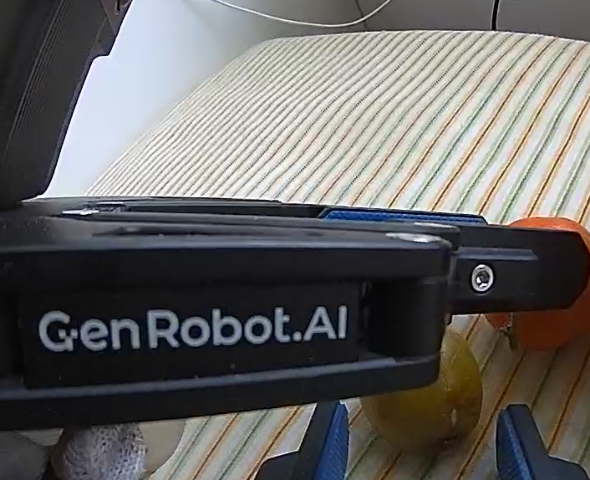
In this photo, of the spot at pixel x=573, y=153 and the spot at pixel x=551, y=421, the more distant one is the spot at pixel x=573, y=153.
In the depth comparison of the spot at pixel x=572, y=27 and the spot at pixel x=226, y=63, the closer one is the spot at pixel x=572, y=27.
The distance between the lens and the spot at pixel x=522, y=423 is 10 centimeters.
Of the two, the spot at pixel x=205, y=88 and the spot at pixel x=552, y=42, the farther is the spot at pixel x=205, y=88.
